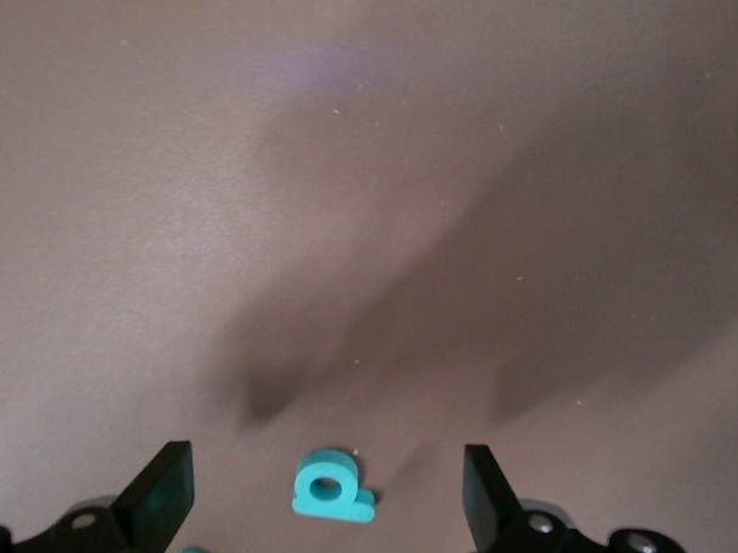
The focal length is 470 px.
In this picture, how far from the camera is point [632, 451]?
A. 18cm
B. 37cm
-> A
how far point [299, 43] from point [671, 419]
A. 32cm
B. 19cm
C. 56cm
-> B
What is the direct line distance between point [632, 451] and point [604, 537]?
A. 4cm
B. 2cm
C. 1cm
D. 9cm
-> A
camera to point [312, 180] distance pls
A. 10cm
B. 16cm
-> B
